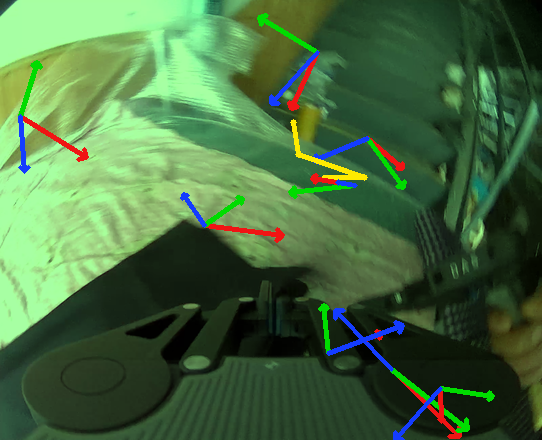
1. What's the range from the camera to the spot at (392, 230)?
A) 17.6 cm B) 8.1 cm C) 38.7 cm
C
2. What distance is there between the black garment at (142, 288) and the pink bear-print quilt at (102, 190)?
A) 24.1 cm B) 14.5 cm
A
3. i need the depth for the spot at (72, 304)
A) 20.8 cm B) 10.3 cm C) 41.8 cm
A
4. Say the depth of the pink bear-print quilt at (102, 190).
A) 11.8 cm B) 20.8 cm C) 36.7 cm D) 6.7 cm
C
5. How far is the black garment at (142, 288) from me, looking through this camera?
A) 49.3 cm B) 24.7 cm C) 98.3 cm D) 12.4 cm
B
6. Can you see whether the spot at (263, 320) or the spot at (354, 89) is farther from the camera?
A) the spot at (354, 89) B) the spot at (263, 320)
A
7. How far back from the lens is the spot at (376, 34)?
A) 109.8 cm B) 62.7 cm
A
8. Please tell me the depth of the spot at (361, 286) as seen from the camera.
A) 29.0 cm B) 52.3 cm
A
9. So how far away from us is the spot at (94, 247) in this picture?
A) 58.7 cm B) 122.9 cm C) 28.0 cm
C
